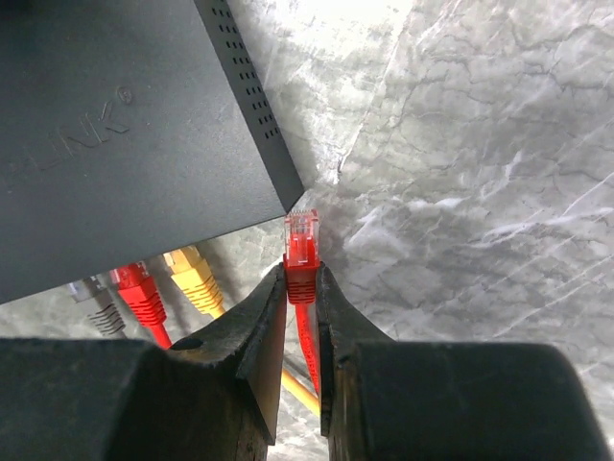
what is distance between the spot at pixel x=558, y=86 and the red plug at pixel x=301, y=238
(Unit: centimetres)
9.7 cm
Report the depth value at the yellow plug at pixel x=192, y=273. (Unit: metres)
0.154 m
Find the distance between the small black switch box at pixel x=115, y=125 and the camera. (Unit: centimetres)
12.4 cm
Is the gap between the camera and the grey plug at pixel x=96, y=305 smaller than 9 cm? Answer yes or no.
no
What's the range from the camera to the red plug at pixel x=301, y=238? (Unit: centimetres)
14.5 cm
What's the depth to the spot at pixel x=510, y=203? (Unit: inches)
5.2 in
